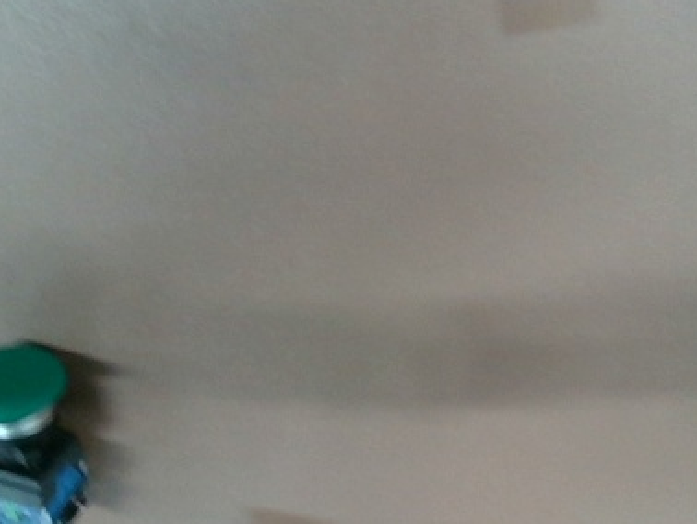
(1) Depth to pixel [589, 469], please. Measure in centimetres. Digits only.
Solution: 23.6
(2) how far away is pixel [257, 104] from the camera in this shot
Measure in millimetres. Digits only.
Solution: 209
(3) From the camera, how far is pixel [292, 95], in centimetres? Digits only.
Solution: 20.6
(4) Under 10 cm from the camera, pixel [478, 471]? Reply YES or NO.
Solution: NO.
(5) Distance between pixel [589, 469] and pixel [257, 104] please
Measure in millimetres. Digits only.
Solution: 159
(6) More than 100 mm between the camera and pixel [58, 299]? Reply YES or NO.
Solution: YES.
